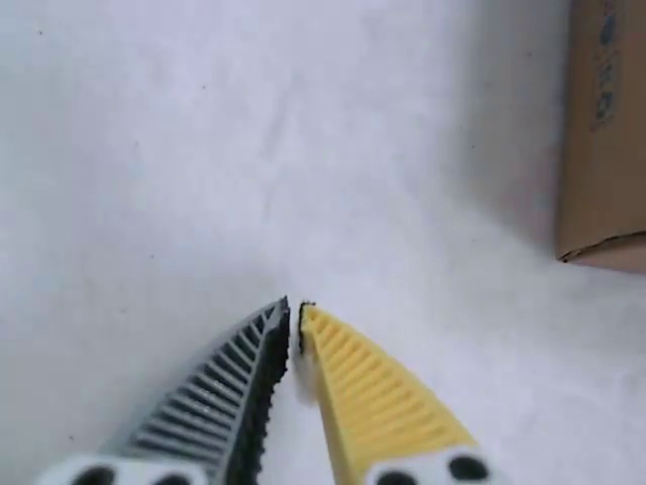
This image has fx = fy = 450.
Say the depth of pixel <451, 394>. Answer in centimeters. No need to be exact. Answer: Depth: 14 centimeters.
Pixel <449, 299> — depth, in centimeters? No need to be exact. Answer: The depth is 14 centimeters.
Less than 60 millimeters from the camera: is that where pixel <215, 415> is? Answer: No
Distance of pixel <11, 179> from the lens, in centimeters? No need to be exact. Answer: About 15 centimeters from the camera.
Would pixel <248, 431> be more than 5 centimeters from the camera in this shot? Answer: Yes
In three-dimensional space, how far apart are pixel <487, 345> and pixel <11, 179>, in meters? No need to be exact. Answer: It comes to 0.16 meters.
